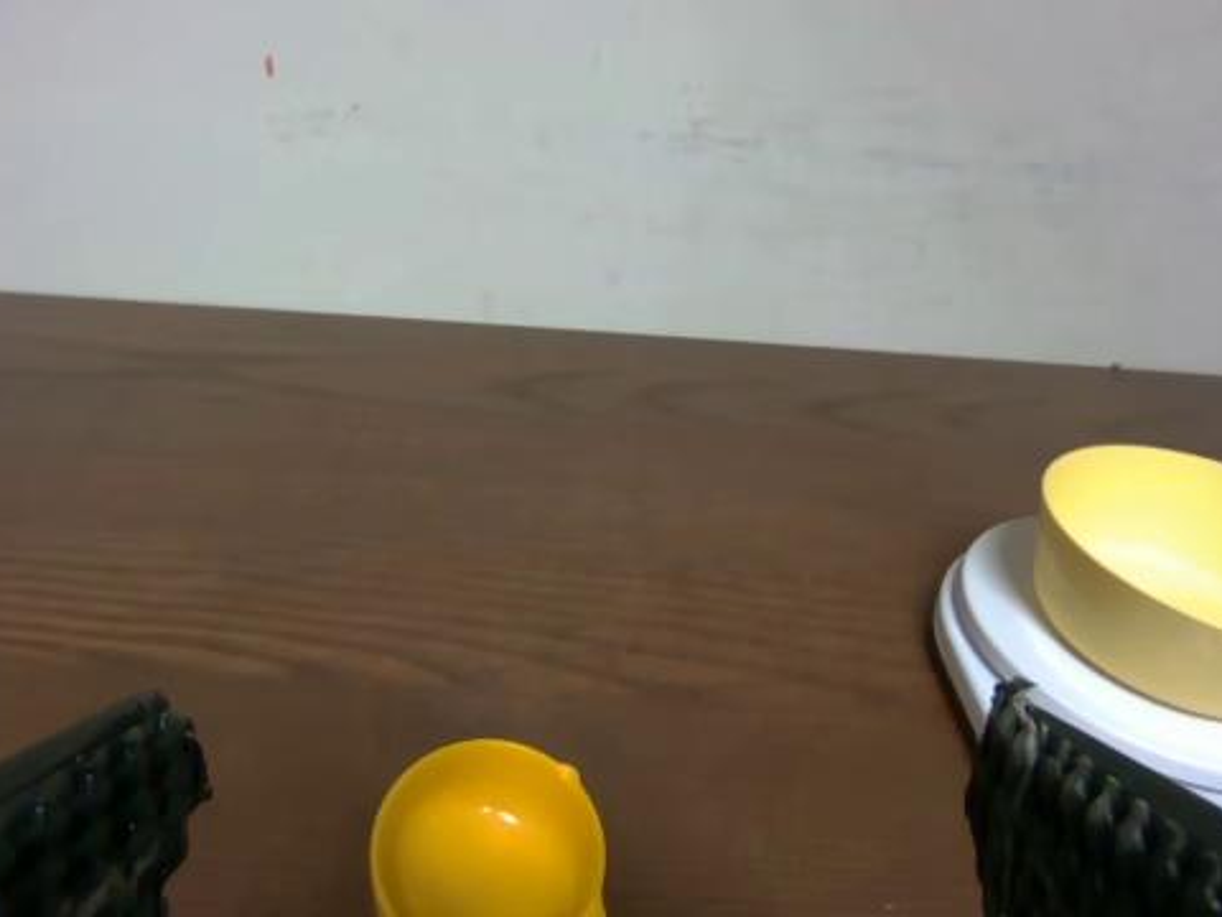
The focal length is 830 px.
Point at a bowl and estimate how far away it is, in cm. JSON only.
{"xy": [1215, 587], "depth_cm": 33.1}
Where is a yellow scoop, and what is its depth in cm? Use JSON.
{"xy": [487, 831], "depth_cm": 24.8}
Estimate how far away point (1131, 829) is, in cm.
7.2
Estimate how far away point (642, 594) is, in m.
0.370
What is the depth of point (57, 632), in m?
0.321
